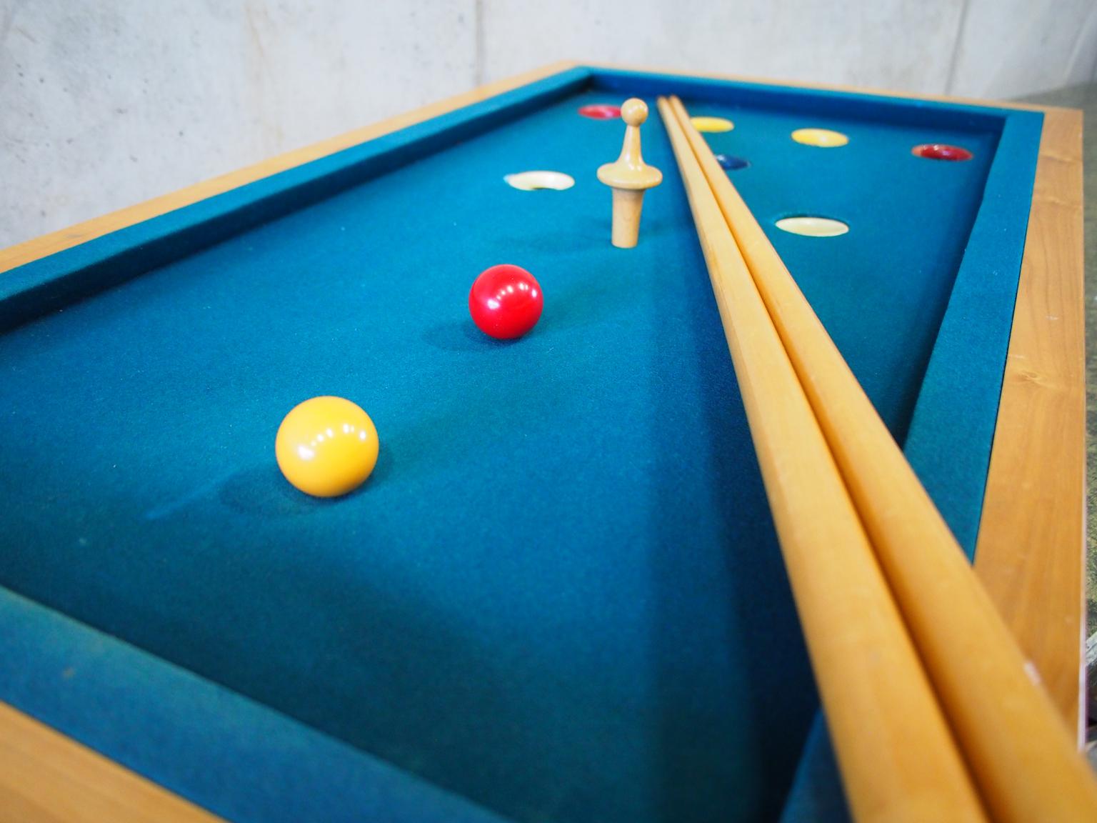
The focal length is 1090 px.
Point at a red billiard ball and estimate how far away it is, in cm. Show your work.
Location: (505, 302)
Edges: (491, 336), (520, 268)
Span in pixels = sqrt((520 - 491)**2 + (336 - 268)**2) = 74 px
Physical span ~ 4.7 cm
Distance from the camera = focal length * physical span / span in pixels = 1090 * 4.7 / 74 = 69.2 cm
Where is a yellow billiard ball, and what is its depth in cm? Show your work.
Location: (326, 446)
Edges: (274, 451), (378, 441)
Span in pixels = sqrt((378 - 274)**2 + (451 - 441)**2) = 104 px
Physical span ~ 5.3 cm
Distance from the camera = focal length * physical span / span in pixels = 1090 * 5.3 / 104 = 55.5 cm
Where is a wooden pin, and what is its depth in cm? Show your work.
Location: (630, 177)
Edges: (624, 248), (635, 98)
Span in pixels = sqrt((635 - 624)**2 + (248 - 98)**2) = 150 px
Physical span ~ 11.3 cm
Distance from the camera = focal length * physical span / span in pixels = 1090 * 11.3 / 150 = 82.1 cm
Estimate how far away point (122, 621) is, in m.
0.50
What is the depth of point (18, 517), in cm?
55.9
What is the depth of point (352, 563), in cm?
53.1
